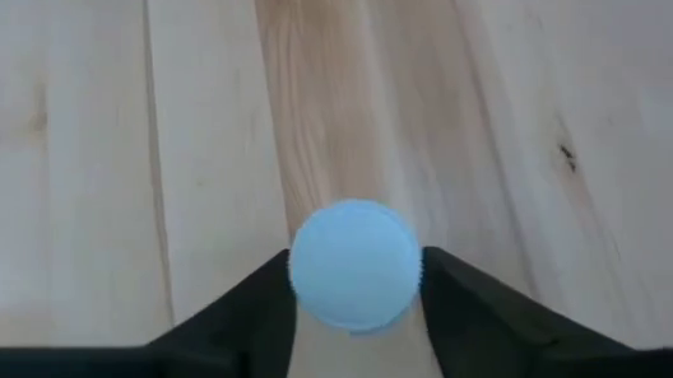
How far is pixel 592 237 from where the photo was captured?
5.54 inches

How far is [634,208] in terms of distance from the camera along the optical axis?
143mm

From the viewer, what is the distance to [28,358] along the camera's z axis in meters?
0.033

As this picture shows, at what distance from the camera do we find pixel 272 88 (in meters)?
0.158

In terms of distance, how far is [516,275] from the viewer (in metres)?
0.138

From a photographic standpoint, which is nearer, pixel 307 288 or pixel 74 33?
pixel 307 288

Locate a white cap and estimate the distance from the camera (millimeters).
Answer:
[353,266], 80 millimeters

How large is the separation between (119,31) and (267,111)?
7.4 centimetres

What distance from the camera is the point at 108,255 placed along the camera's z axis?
0.144m

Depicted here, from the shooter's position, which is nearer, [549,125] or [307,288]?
[307,288]

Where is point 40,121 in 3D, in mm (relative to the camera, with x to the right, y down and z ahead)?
(-117, -27, 158)

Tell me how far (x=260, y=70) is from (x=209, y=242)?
69mm

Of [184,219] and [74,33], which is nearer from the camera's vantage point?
[184,219]

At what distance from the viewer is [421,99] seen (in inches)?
6.09

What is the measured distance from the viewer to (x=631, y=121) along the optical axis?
150mm

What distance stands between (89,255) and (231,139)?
6.6 centimetres

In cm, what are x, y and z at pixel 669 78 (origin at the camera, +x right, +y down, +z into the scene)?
(12.0, -4.0, 15.4)
